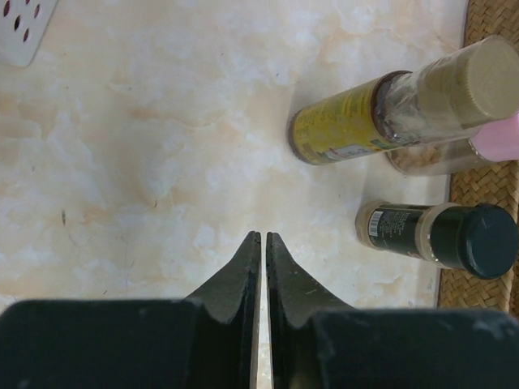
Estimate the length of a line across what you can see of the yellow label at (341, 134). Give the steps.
Actual span ≈ 3.7 cm
Edges: (331, 97), (348, 158)
Span in pixels = √((348 − 331)² + (158 − 97)²) = 63 px
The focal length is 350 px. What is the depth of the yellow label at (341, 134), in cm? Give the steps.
Distance from the camera = focal length × actual span / span in pixels = 350 × 3.7 / 63 = 20.6 cm
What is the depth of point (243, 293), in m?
0.083
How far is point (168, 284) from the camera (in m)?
0.238
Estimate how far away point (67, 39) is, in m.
0.216
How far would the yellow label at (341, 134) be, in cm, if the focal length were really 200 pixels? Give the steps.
Distance from the camera = focal length × actual span / span in pixels = 200 × 3.7 / 63 = 11.7 cm
